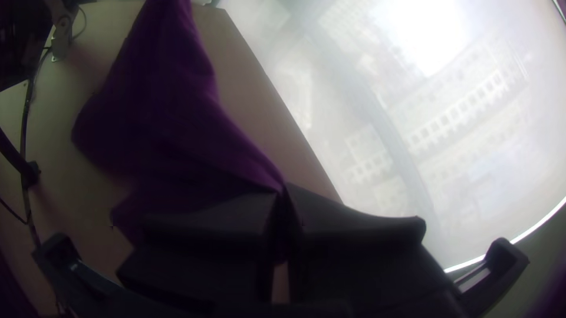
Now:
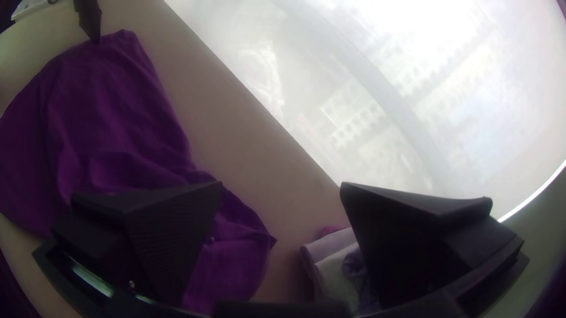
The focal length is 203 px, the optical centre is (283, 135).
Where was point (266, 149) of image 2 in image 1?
[301, 165]
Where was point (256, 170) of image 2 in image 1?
[293, 176]
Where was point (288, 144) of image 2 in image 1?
[315, 165]
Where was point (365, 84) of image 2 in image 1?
[378, 133]
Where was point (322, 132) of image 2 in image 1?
[340, 163]
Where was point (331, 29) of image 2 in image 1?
[362, 86]
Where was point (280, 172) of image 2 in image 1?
[306, 181]
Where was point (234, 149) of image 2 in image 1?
[282, 160]
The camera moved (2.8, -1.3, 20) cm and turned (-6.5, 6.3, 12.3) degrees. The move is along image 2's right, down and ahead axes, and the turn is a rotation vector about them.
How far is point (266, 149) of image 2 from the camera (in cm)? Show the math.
In image 1: (301, 165)
Lens distortion: small
Without the rotation = (301, 165) rotated by (6.5, -6.3, -12.3) degrees = (282, 140)
Shift in x = 282 - 266 = 16 px
Pixels from centre = 282 - 283 = -1 px
Depth = (focal length * move right - pixels from centre * move ahead) / shift = (203 * 2.8 - (-1) * 20) / 16 = (568.4 - (-20)) / 16 = 588.4 / 16 = 36.8 cm
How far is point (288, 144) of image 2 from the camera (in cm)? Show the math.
In image 1: (315, 165)
Lens distortion: small
Without the rotation = (315, 165) rotated by (6.5, -6.3, -12.3) degrees = (295, 137)
Shift in x = 295 - 288 = 7 px, too small to triangulate
Depth ≈ 41.8 cm
